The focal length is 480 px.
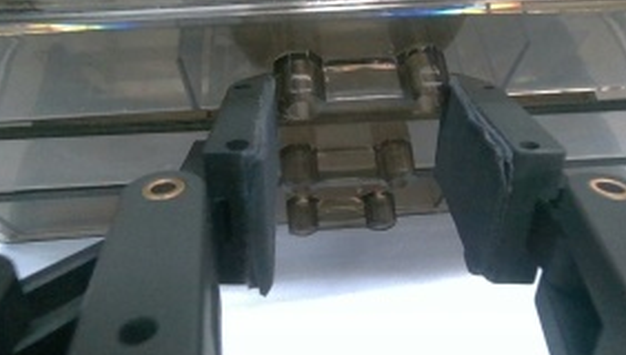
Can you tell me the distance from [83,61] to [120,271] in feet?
0.160

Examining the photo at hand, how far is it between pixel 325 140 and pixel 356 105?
0.017 m

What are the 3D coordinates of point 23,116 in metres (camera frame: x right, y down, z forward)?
(-0.062, -0.013, 0.104)

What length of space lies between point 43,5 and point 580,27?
4.02 inches

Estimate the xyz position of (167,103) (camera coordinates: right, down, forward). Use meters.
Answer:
(-0.031, -0.016, 0.104)

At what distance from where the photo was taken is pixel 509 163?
79 millimetres

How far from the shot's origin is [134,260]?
0.213 feet

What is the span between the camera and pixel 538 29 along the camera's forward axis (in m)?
0.093

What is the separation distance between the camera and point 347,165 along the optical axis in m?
0.122

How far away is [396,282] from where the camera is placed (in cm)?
16.6

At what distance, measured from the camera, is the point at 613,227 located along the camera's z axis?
69mm

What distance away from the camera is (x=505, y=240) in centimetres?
8.7

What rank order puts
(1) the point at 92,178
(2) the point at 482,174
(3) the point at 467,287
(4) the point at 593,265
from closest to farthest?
1. (4) the point at 593,265
2. (2) the point at 482,174
3. (1) the point at 92,178
4. (3) the point at 467,287

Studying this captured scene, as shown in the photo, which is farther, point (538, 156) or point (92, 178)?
point (92, 178)

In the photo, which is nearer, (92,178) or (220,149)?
(220,149)

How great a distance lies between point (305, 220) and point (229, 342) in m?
0.047

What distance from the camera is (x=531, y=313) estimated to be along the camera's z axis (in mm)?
162

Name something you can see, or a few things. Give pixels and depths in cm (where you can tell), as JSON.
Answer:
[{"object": "clear box", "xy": [81, 61]}, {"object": "metal latch", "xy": [347, 154], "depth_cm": 12.2}]
